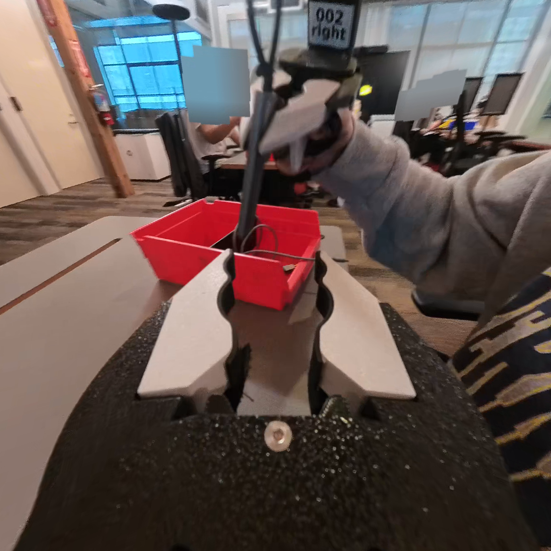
**distance from camera to the surface at (45, 182)?
A: 2.24 metres
B: 5.21 metres
C: 3.41 metres**
C

**distance from camera to the surface at (421, 345)?
A: 0.01 metres
B: 0.08 metres
C: 0.04 metres
D: 0.02 metres**
B

**distance from camera to the surface at (35, 199)?
A: 3.34 metres
B: 2.11 metres**
A

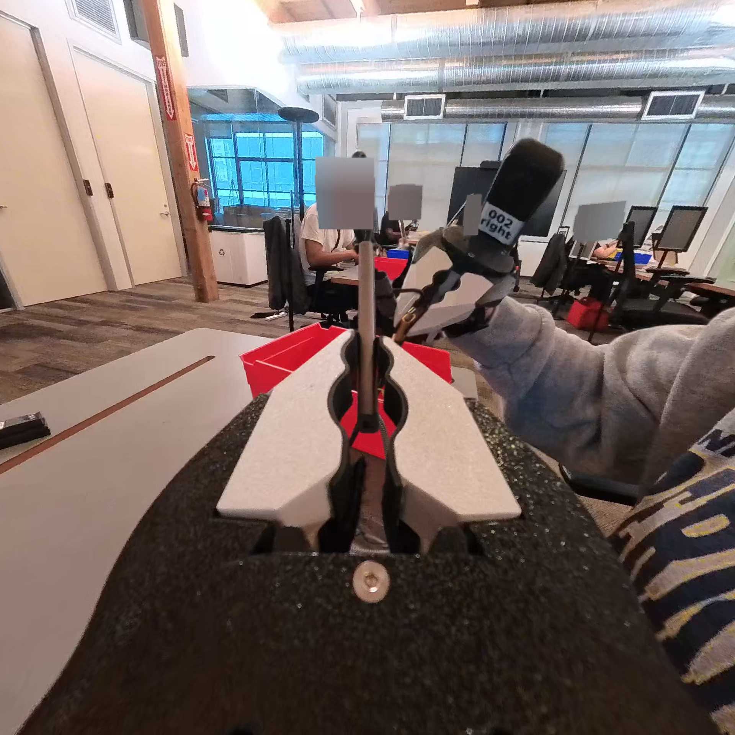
**distance from camera to the surface at (533, 316)?
A: 0.59 metres
B: 1.02 metres
C: 0.35 metres**
C

**distance from camera to the surface at (505, 246)?
A: 0.09 metres
B: 0.30 metres
C: 0.16 metres**
B

**distance from camera to the surface at (404, 319)?
A: 0.37 metres
B: 0.22 metres**
B

